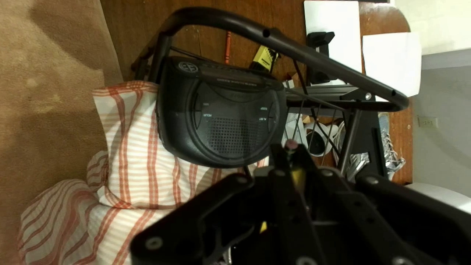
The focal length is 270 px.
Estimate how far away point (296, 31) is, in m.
0.73
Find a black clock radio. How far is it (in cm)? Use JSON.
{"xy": [221, 101], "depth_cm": 25.3}
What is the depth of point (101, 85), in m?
0.53
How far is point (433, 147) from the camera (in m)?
2.11
